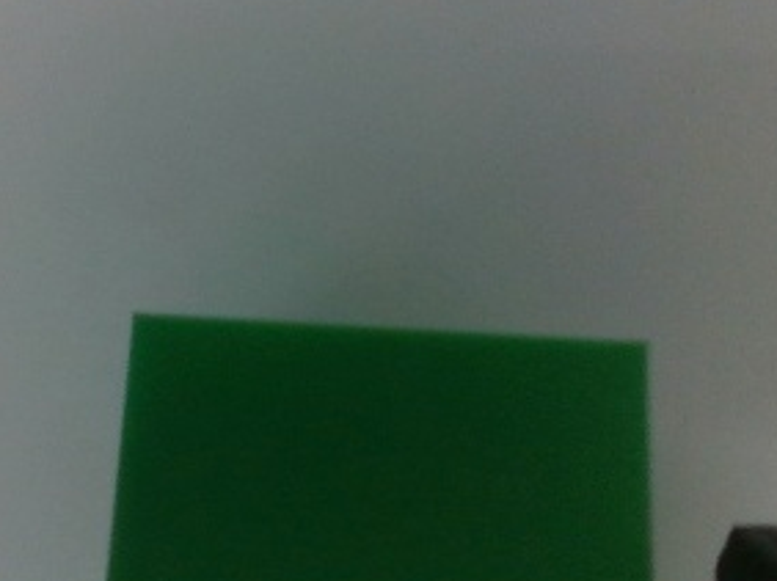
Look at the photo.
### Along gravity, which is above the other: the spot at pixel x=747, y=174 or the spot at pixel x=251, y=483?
The spot at pixel x=251, y=483.

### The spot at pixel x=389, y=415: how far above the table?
0.040 metres.

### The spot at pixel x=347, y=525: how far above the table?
0.041 metres.

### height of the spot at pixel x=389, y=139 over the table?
0.000 metres.

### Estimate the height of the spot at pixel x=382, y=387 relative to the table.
0.039 metres.

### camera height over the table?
0.165 metres.

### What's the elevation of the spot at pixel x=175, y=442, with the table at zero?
0.040 metres.

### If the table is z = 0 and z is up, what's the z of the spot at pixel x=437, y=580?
0.041 metres.

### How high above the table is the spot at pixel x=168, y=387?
0.040 metres.

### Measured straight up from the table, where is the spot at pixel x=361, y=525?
0.041 metres.

